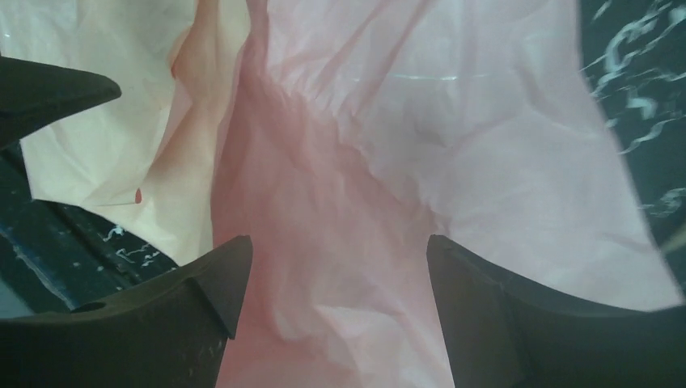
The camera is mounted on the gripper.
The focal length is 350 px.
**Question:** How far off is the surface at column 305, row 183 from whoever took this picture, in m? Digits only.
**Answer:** 0.271

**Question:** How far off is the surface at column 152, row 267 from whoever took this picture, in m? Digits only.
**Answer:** 0.332

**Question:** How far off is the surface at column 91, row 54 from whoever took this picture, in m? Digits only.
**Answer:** 0.216

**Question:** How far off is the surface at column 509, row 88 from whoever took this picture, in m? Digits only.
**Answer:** 0.225

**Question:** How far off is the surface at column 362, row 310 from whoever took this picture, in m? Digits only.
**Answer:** 0.283

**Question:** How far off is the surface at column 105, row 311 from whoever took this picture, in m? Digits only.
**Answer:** 0.069

